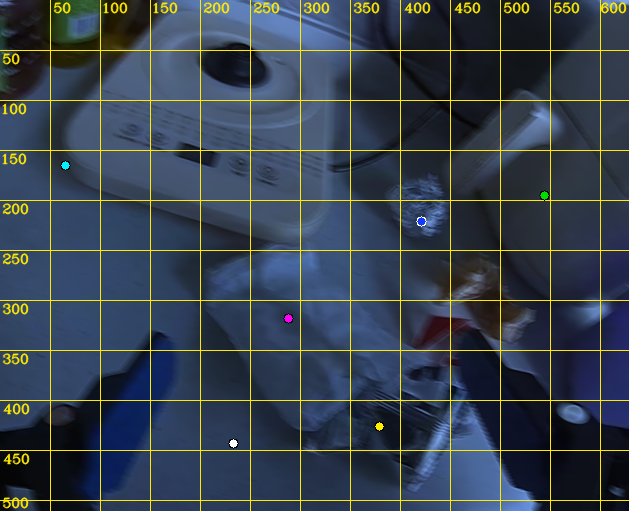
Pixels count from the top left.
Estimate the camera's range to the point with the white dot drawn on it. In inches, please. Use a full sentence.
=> From where the picture was taken, the point with the white dot drawn on it is about 6.8in away.
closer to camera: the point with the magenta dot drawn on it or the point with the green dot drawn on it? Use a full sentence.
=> The nearer to the camera, of the point with the magenta dot drawn on it and the point with the green dot drawn on it, is the point with the magenta dot drawn on it.
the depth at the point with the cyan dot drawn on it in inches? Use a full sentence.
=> The distance from the camera to the point with the cyan dot drawn on it is 8.1in.
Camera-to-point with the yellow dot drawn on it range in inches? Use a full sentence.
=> From the lens, the point with the yellow dot drawn on it is about 6.6in away.
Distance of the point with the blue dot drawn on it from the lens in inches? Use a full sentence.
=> The depth at the point with the blue dot drawn on it is 10.7in.
